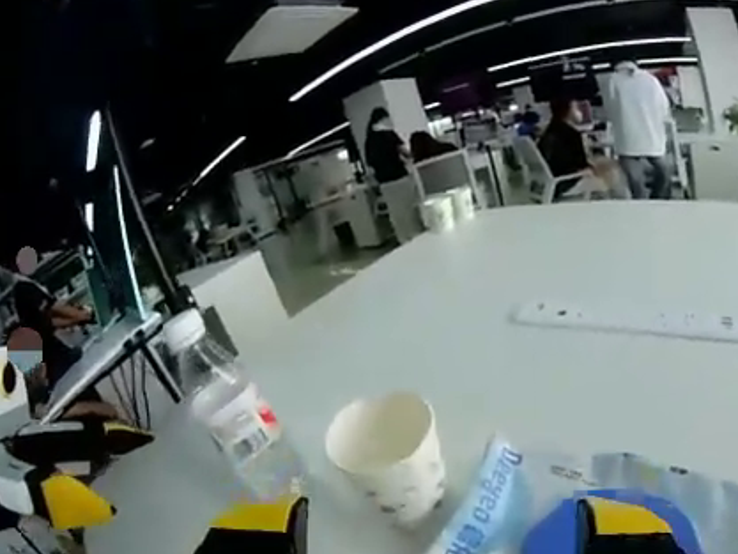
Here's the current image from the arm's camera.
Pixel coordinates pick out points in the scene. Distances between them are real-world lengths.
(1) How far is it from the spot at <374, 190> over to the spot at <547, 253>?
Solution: 3.710 m
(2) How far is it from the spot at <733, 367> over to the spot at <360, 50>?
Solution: 4.760 m
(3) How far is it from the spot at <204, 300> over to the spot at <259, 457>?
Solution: 1.744 m
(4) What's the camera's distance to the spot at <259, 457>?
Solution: 0.254 m
